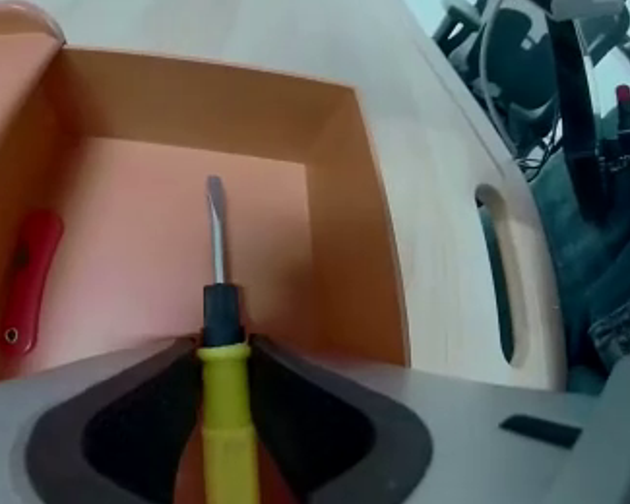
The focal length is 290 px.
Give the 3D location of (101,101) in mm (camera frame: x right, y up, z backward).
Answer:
(-88, 64, -91)

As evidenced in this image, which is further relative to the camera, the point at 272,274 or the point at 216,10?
the point at 216,10

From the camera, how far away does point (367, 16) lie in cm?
27.2

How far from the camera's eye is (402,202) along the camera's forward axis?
18.2 cm

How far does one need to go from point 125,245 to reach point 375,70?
9.28 inches

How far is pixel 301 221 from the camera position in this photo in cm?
14.7

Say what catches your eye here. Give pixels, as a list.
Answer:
- screwdriver (229, 473)

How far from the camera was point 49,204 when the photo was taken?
92 mm

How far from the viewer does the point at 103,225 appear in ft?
0.341

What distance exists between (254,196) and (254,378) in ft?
0.267

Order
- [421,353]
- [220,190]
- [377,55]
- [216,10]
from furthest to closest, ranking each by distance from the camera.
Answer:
[377,55] → [216,10] → [421,353] → [220,190]

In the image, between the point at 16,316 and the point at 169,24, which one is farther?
the point at 169,24

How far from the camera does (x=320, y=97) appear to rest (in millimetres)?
116

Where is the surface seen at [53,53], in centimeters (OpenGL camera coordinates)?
(-8.7, 6.9, -5.9)

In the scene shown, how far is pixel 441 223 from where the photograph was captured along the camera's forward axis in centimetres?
18.9

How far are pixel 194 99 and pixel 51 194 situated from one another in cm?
8.0

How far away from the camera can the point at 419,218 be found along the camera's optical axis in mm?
183

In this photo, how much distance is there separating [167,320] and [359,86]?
8.24 inches
